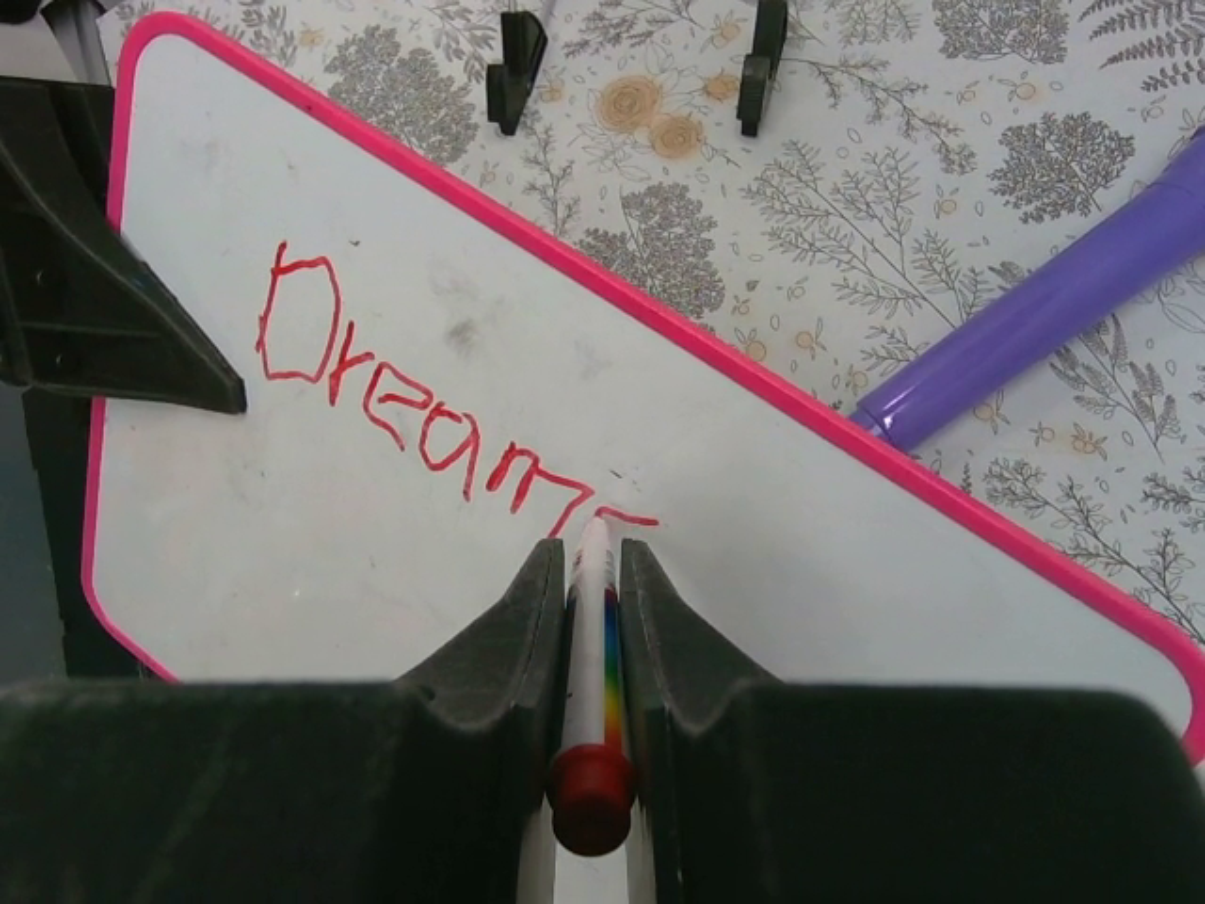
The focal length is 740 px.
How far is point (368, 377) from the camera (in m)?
0.23
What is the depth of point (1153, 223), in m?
0.30
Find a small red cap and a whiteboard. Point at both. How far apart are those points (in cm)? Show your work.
Small red cap: pixel (592, 782), depth ≈ 8.4 cm
Whiteboard: pixel (321, 535), depth ≈ 25.7 cm
Difference across the image ≈ 9.8 cm
Depth difference = 25.7 - 8.4 = 17.3 cm
Total distance = √(difference across the image² + depth difference²) = √(9.8² + 17.3²) = 19.9 cm
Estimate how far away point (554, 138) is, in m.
0.44
